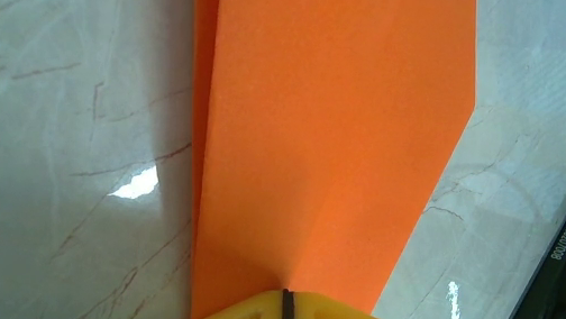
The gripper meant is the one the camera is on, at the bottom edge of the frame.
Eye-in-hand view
### What left-right shift would put the TCP in line with the orange sheet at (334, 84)?
0.9 cm right

### In gripper-forward terms, how far away is the orange sheet from the tips?
1.7 cm

### Using the camera on the wrist, should the hand be nudged up or down to point right at the orange sheet?
A: down
B: up
B

